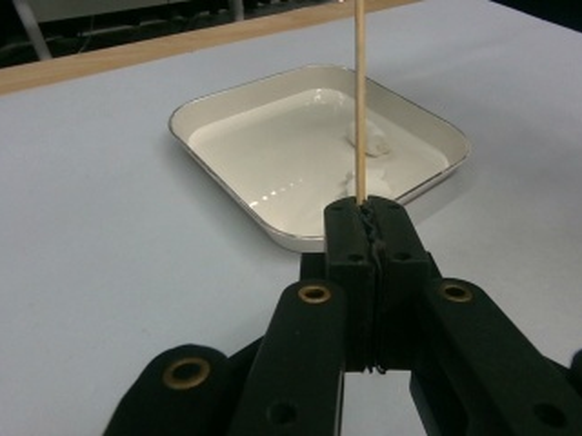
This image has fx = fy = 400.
Does the spot at pixel (548, 191) sit beyond the 10 centimeters mark from the camera? Answer in JSON.
Answer:
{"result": true}
How far away does the tray at (211, 137) sit from the point where this was shot? In centimeters, please. Answer in JSON.
Answer:
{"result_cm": 27}
Which one is deeper in the image, the spot at pixel (64, 202) or the spot at pixel (402, 380)? Answer in JSON.
Answer:
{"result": "spot at pixel (64, 202)"}
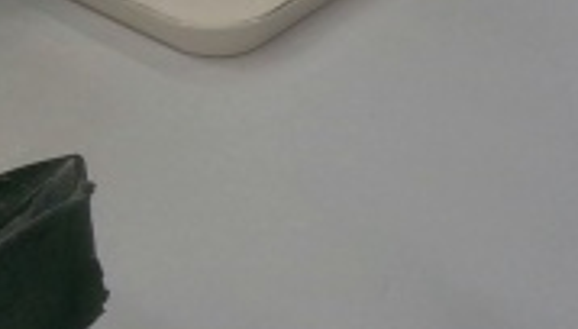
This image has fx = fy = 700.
Does the spot at pixel (405, 108) sit beyond the 60 centimeters mark from the camera? Answer in JSON.
Answer:
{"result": false}
How far away does the spot at pixel (211, 11) sit from the point where this was shot? In centimeters, please. Answer in JSON.
Answer:
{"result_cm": 31}
Which one is deeper in the image, the spot at pixel (479, 56) or the spot at pixel (431, 237)? Answer in JSON.
Answer:
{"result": "spot at pixel (479, 56)"}
